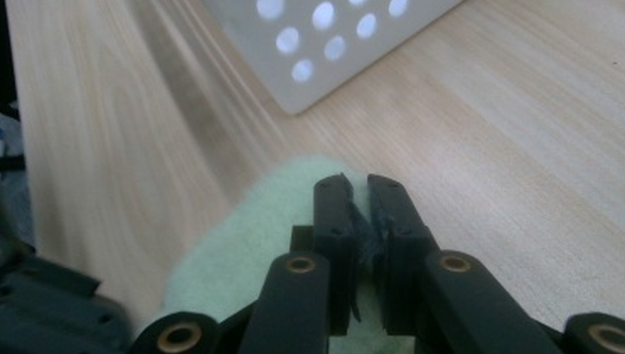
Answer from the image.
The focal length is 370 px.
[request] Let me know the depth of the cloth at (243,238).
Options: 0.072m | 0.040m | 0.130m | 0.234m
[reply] 0.130m
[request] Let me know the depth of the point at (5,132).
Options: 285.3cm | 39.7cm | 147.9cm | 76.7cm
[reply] 147.9cm
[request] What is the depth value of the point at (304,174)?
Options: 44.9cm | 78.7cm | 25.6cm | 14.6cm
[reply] 14.6cm
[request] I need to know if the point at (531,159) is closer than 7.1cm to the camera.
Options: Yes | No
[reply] No
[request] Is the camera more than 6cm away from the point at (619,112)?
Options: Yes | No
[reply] Yes
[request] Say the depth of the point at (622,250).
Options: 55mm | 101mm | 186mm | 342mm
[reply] 101mm
